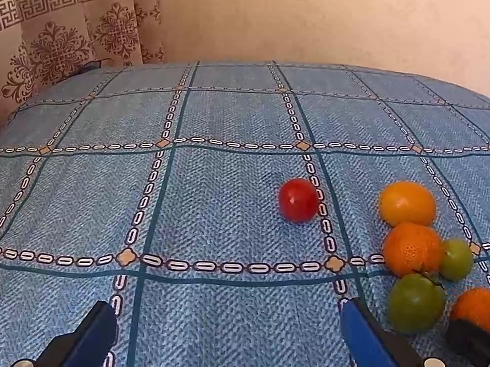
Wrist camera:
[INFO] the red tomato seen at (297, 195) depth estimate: 0.197 m
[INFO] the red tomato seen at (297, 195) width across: 0.026 m
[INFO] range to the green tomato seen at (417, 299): 0.131 m
